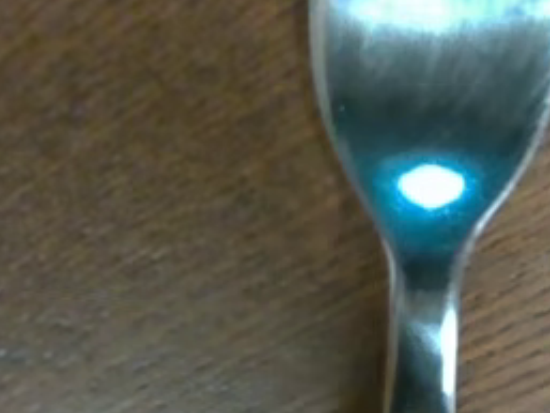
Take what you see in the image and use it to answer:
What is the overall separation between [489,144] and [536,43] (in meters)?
0.011

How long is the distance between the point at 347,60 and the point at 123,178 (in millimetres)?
31

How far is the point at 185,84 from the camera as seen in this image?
82 mm

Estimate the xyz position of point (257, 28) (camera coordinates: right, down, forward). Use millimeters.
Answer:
(-1, -19, 78)

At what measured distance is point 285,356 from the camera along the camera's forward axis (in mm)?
89

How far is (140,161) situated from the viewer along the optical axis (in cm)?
8.6

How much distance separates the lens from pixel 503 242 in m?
0.078

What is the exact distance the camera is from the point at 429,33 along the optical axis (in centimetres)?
7.0

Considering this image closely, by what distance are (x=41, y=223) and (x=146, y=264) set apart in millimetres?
14

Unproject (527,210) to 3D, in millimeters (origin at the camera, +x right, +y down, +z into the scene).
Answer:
(29, 0, 76)

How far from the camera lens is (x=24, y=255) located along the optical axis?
94mm

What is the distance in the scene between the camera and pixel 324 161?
0.081 meters

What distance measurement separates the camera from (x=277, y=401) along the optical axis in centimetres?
9.1

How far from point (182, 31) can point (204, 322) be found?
3.5 cm

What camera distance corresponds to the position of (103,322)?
0.094 m

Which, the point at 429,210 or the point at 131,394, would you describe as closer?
the point at 429,210

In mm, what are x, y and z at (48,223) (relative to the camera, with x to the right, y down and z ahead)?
(-27, 2, 92)

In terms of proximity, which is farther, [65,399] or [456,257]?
[65,399]

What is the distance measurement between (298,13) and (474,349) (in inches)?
1.75

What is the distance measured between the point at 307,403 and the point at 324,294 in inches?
0.63
